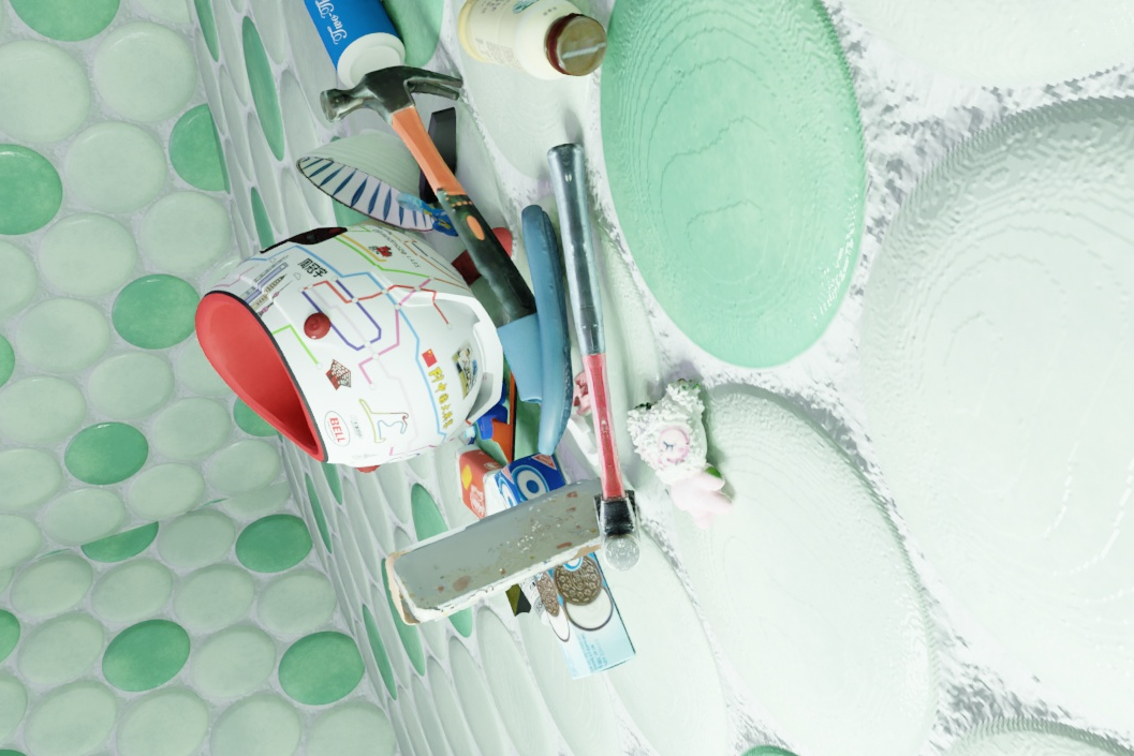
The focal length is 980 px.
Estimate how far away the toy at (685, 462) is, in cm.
72.7
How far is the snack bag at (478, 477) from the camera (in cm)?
121.7
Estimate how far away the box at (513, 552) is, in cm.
88.5
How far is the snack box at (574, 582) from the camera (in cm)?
100.2
